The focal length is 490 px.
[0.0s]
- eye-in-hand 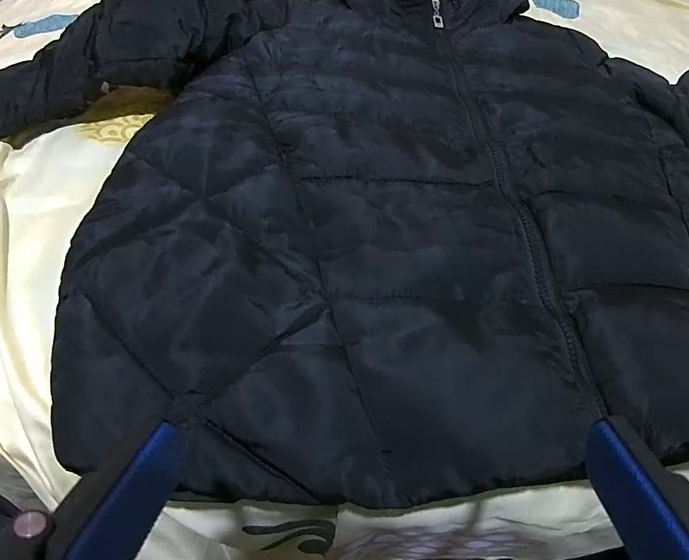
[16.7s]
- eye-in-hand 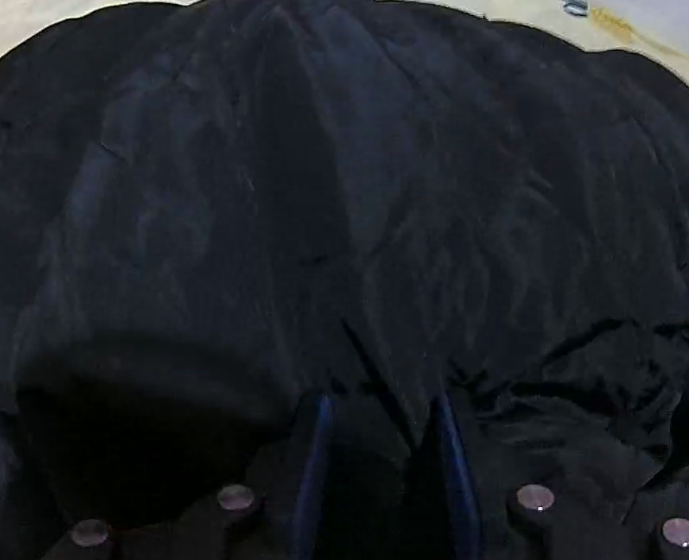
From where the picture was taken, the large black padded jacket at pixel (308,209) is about 13.3cm away.
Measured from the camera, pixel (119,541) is 6.6cm away.
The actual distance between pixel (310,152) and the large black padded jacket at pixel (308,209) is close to 1.7cm.
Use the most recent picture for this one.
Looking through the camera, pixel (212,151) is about 13.2cm away.
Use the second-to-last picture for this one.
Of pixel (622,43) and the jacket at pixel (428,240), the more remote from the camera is pixel (622,43).
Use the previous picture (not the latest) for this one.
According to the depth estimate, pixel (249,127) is 30.8cm from the camera.
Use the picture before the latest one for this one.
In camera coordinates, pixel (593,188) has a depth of 29.0cm.
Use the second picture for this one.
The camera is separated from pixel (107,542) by 6.4cm.
